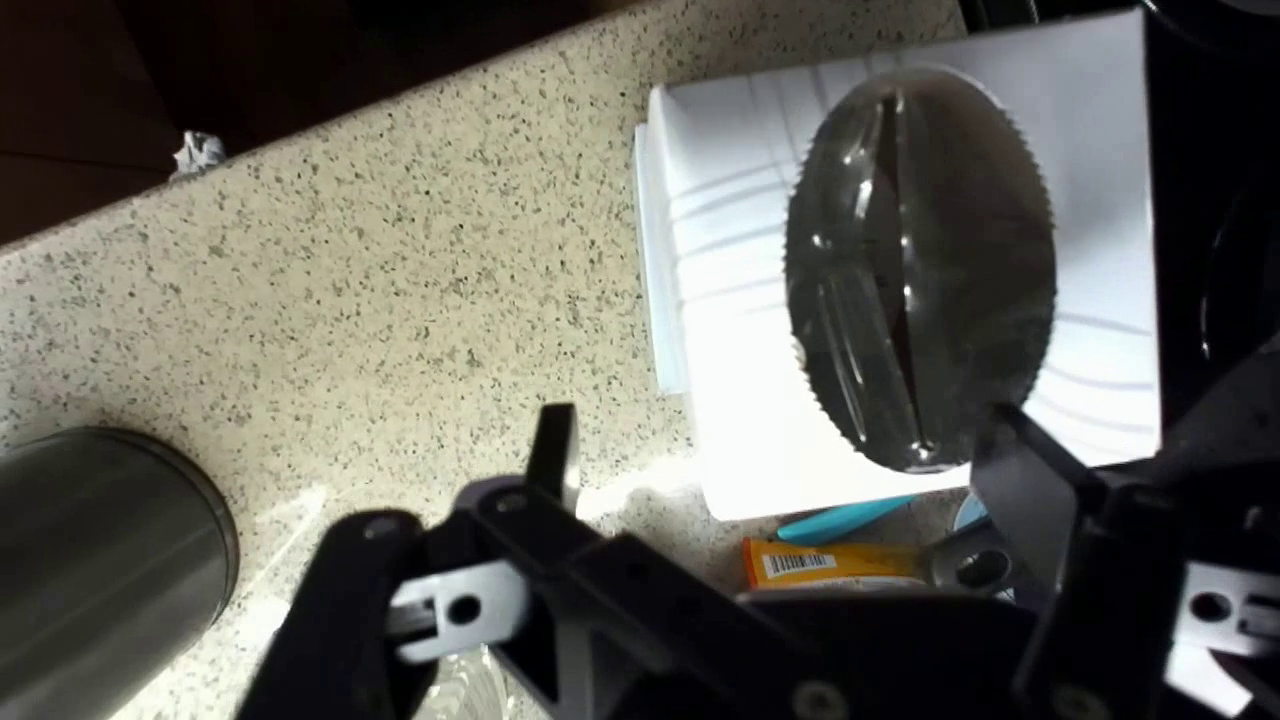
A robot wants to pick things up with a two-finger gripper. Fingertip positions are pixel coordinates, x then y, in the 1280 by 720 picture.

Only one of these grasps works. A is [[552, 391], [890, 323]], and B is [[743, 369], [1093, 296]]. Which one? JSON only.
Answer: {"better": "B", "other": "finger_hits_object"}

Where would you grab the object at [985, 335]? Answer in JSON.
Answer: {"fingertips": [[733, 277], [1085, 250]]}

